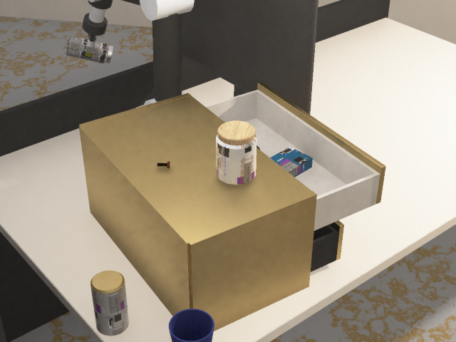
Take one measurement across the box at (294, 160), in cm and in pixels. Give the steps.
Physical size ≈ 7.4 cm
Edges: (282, 151), (306, 170)
Size in the image = √((306 - 282)² + (170 - 151)²) = 31 px
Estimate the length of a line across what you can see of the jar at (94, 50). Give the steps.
Physical size ≈ 14.4 cm
Edges: (66, 44), (111, 54)
Size in the image = √((111 - 66)² + (54 - 44)²) = 46 px
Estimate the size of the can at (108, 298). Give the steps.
Physical size ≈ 13.1 cm
Edges: (106, 271), (113, 335)
Size in the image = √((113 - 106)² + (335 - 271)²) = 64 px
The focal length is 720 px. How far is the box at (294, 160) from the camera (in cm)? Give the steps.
Distance from the camera = focal length · physical size / size in the image = 720 · 7.4 / 31 = 171.9 cm
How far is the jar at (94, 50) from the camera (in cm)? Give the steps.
Distance from the camera = focal length · physical size / size in the image = 720 · 14.4 / 46 = 225.4 cm
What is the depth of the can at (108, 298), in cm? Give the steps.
Distance from the camera = focal length · physical size / size in the image = 720 · 13.1 / 64 = 147.4 cm
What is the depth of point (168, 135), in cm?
161.8
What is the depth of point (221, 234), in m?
1.331
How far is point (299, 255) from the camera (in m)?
1.493
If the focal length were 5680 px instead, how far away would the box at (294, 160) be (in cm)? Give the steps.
Distance from the camera = focal length · physical size / size in the image = 5680 · 7.4 / 31 = 1355.9 cm
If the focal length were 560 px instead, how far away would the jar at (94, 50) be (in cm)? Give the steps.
Distance from the camera = focal length · physical size / size in the image = 560 · 14.4 / 46 = 175.3 cm
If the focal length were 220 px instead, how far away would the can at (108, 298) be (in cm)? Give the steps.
Distance from the camera = focal length · physical size / size in the image = 220 · 13.1 / 64 = 45.0 cm
